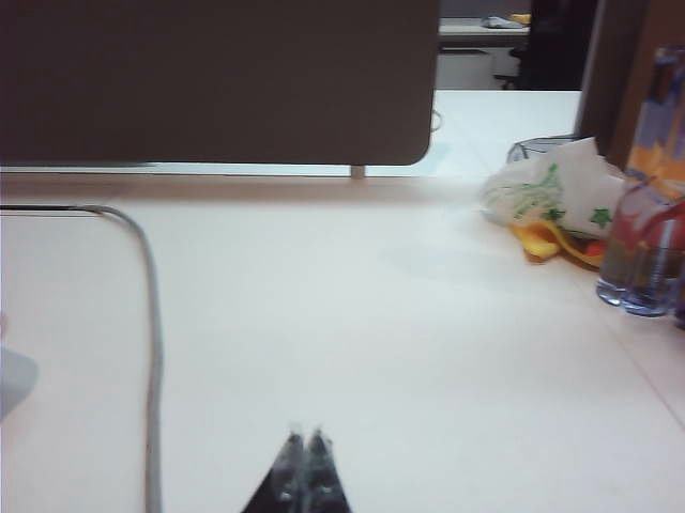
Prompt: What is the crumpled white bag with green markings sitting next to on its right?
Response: The bag is next to the clear glasses.

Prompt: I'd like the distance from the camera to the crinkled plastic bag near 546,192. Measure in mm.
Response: around 500mm

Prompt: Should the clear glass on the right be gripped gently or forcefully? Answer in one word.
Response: Gently

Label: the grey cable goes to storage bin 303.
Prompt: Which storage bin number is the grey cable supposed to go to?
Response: Bin 303

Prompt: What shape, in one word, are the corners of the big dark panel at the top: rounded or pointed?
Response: Rounded

